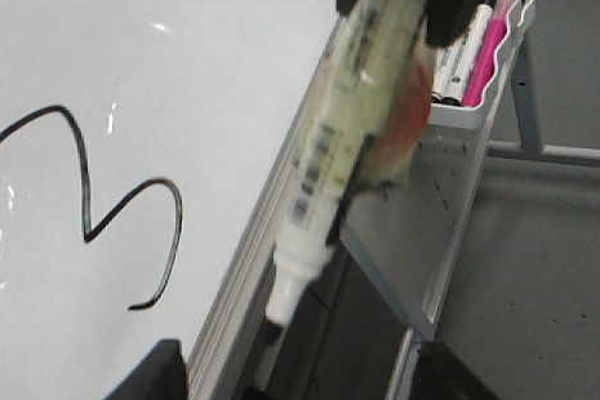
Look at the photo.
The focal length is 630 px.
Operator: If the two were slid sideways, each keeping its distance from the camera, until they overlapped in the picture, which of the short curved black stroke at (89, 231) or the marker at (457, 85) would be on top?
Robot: The short curved black stroke.
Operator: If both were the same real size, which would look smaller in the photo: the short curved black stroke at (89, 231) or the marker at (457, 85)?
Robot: The marker.
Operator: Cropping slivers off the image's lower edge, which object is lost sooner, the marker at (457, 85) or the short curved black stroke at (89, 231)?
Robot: The short curved black stroke.
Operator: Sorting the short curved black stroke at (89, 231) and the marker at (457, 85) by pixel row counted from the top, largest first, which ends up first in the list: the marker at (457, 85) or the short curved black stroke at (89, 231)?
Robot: The short curved black stroke.
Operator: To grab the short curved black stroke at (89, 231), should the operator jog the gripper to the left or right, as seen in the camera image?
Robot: Left.
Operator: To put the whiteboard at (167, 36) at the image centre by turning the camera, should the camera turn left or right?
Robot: Left.
